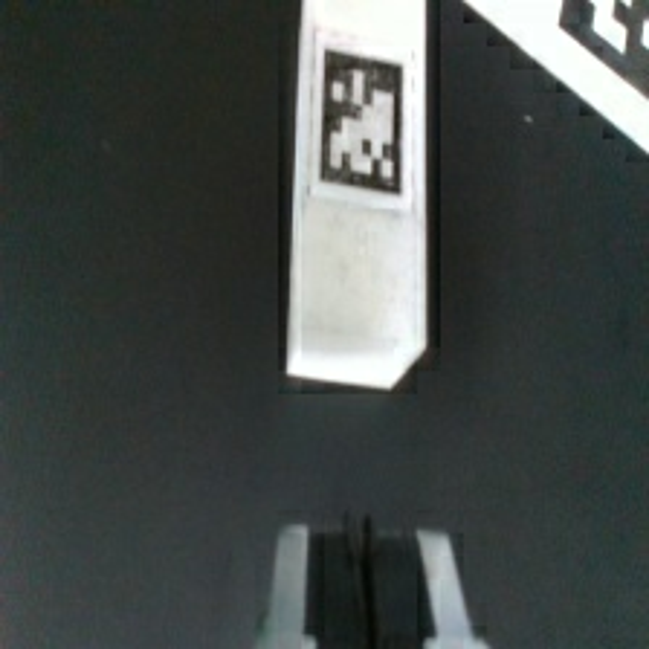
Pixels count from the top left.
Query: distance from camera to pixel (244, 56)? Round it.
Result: approx. 14 cm
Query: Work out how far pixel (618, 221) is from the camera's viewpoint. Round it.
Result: approx. 15 cm
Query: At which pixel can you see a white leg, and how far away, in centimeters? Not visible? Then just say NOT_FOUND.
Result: (363, 233), 11 cm
